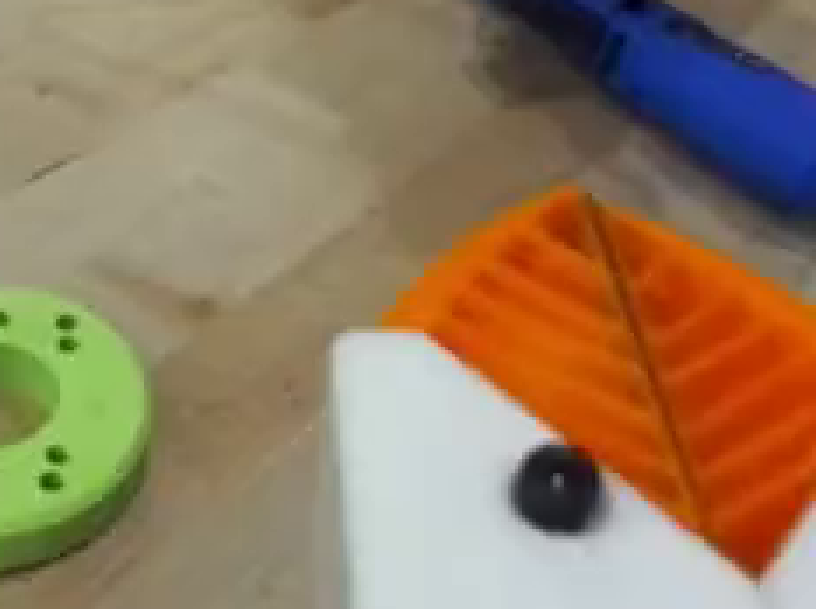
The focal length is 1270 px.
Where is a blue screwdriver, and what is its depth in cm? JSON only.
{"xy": [761, 127], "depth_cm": 47.9}
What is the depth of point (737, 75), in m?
0.493
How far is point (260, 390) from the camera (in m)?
0.384
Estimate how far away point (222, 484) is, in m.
0.355
